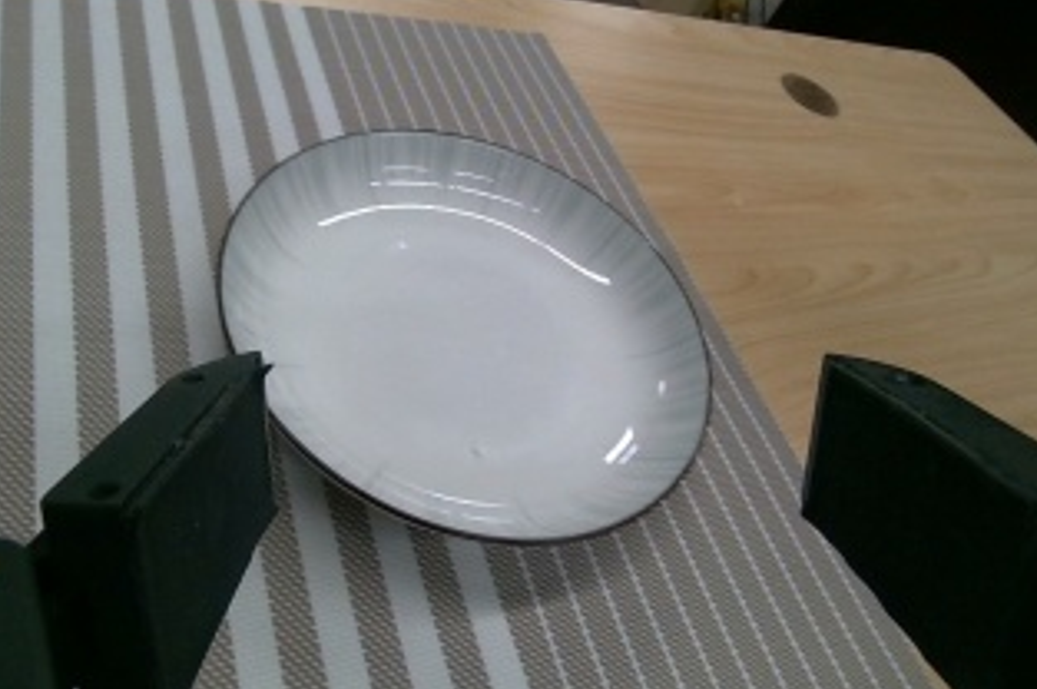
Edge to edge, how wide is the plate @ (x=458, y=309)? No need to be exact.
about 0.17 m
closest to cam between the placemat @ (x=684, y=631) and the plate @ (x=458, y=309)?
the placemat
